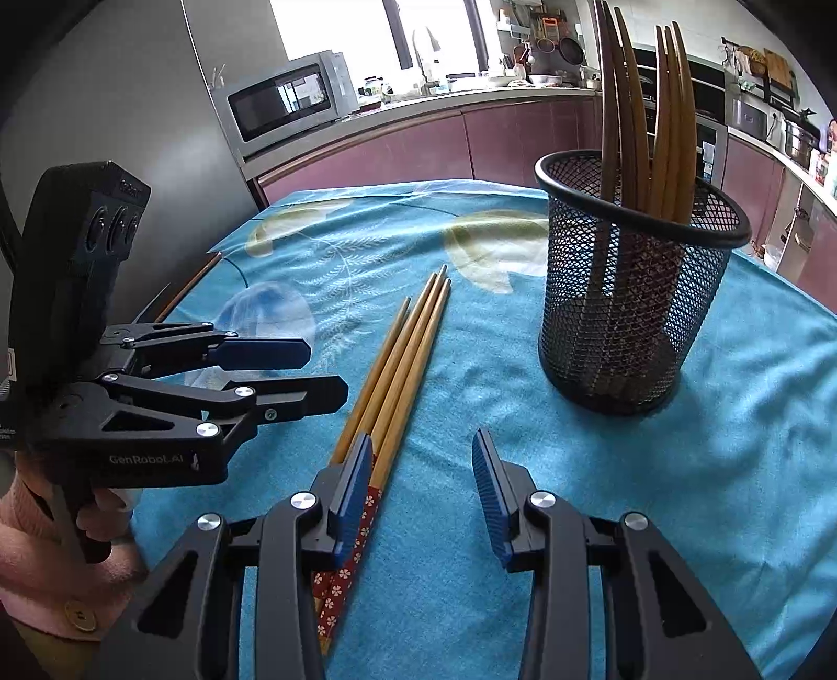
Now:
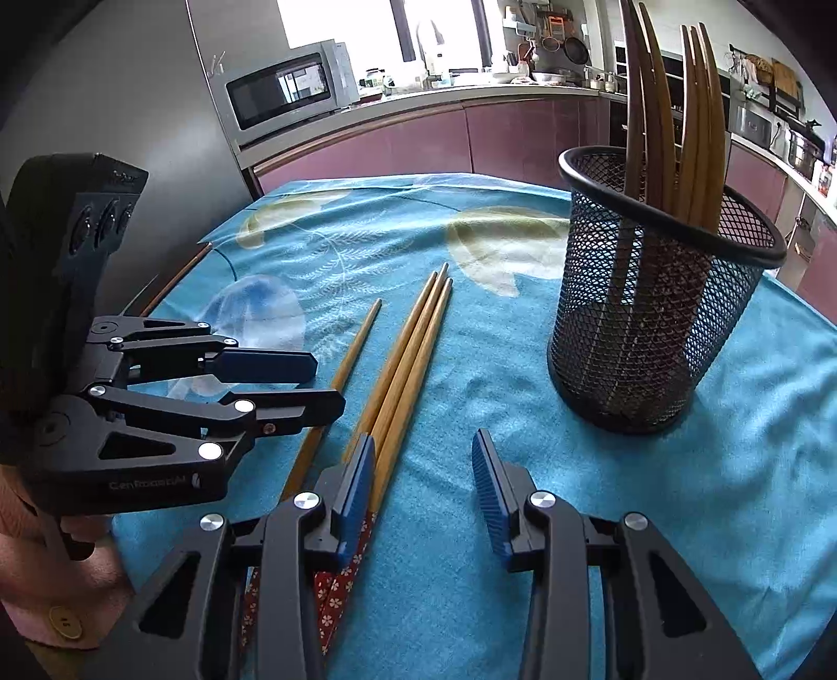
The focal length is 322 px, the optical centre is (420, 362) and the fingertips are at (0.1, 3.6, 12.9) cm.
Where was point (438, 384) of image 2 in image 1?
[437, 374]
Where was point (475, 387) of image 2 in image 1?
[472, 376]
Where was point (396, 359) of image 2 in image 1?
[399, 353]
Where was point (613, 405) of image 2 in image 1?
[598, 387]
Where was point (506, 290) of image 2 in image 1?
[500, 287]
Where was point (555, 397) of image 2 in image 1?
[545, 382]
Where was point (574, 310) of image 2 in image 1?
[560, 302]
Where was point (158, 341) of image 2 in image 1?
[166, 339]
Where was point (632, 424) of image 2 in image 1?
[618, 404]
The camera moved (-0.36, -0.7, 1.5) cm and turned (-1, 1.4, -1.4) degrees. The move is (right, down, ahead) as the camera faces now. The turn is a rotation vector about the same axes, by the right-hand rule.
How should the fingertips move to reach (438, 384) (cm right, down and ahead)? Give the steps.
Match in image 1: (437, 374)
Lens distortion: small
Without the rotation = (437, 374) rotated by (1, -1.4, 1.4) degrees = (429, 369)
Disparity in y = 369 - 384 = -15 px
Pixels from centre = 369 - 362 = 7 px
Depth = (focal length · move down - pixels from centre · move ahead) / disparity = (322 · (-0.7) - 7 · 1.5) / (-15) = (-225.4 - 10.5) / (-15) = -235.9 / (-15) = 15.7 cm
Right of the camera = (x - centre x) · depth / focal length = (438 - 420) · 15.7 / 322 = 0.9 cm
Down from the camera = (y - centre y) · depth / focal length = (384 - 362) · 15.7 / 322 = 1.1 cm
From the fingertips = (right, down, depth) - fingertips = (0.9, 1.1, 15.7) - (0.1, 3.6, 12.9) = (0.8, -2.5, 2.8) cm
Between the fingers? no
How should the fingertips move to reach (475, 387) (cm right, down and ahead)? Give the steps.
Match in image 1: (472, 376)
Lens distortion: small
Without the rotation = (472, 376) rotated by (1, -1.4, 1.4) degrees = (464, 371)
Disparity in y = 371 - 387 = -16 px
Pixels from centre = 371 - 362 = 9 px
Depth = (focal length · move down - pixels from centre · move ahead) / disparity = (322 · (-0.7) - 9 · 1.5) / (-16) = (-225.4 - 13.5) / (-16) = -238.9 / (-16) = 14.9 cm
Right of the camera = (x - centre x) · depth / focal length = (475 - 420) · 14.9 / 322 = 2.5 cm
Down from the camera = (y - centre y) · depth / focal length = (387 - 362) · 14.9 / 322 = 1.2 cm
From the fingertips = (right, down, depth) - fingertips = (2.5, 1.2, 14.9) - (0.1, 3.6, 12.9) = (2.4, -2.4, 2.0) cm
Between the fingers? no
